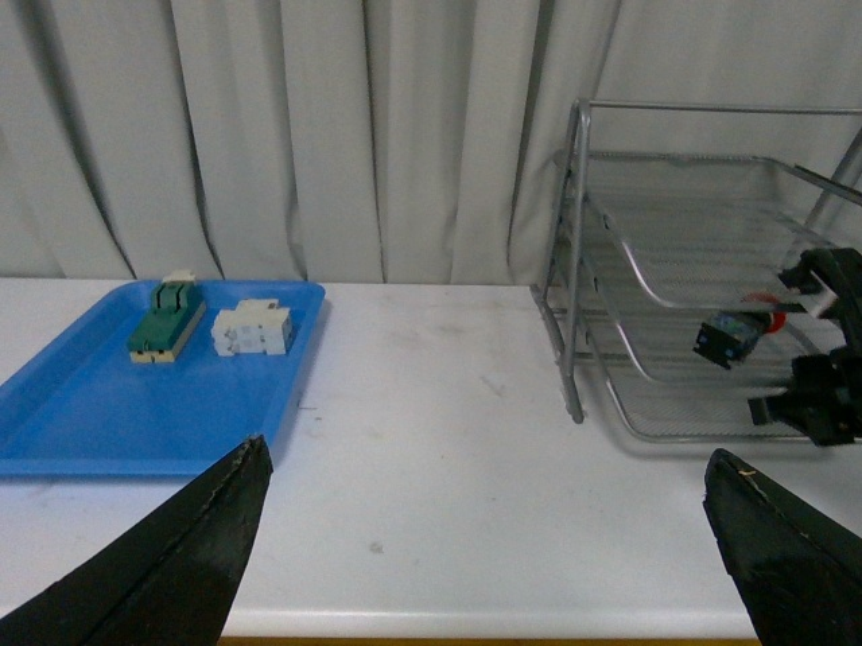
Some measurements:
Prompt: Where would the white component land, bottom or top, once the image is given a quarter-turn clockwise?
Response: Top.

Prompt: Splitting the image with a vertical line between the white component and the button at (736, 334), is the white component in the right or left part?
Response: Left.

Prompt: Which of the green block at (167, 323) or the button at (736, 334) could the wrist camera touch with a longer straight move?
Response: The green block.

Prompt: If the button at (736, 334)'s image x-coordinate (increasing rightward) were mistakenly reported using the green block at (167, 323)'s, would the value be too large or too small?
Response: Too small.

